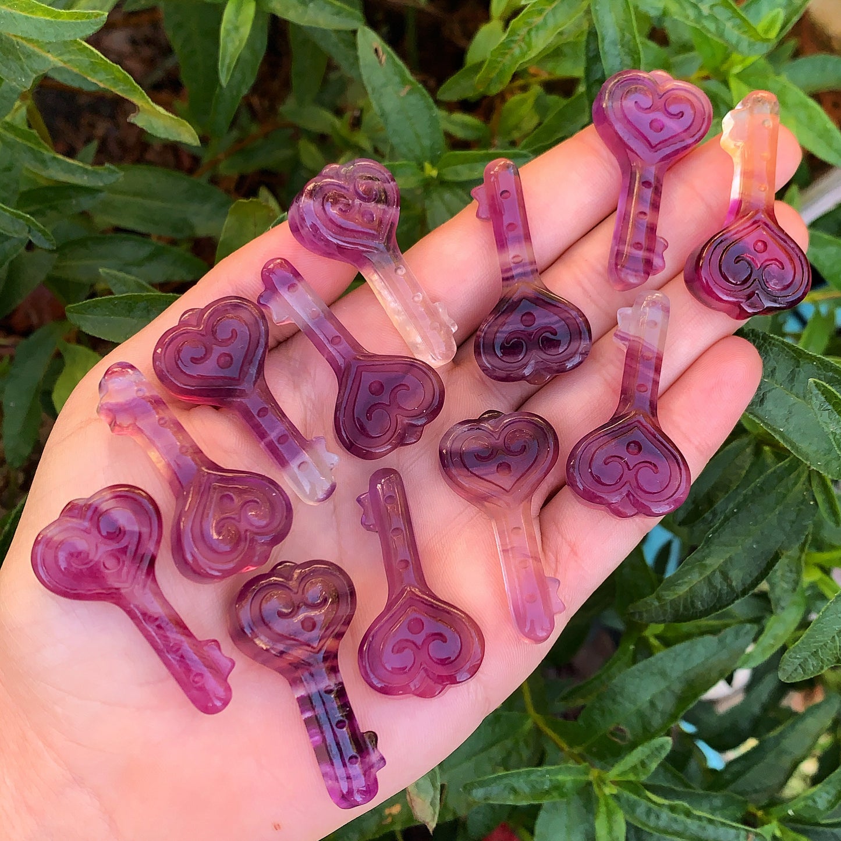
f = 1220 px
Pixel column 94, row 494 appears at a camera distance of 18.5 centimetres.
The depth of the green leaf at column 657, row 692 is 20.7 centimetres.
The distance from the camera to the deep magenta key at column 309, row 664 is 18.9 centimetres.
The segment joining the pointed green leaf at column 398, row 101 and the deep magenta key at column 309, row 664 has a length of 9.5 centimetres.
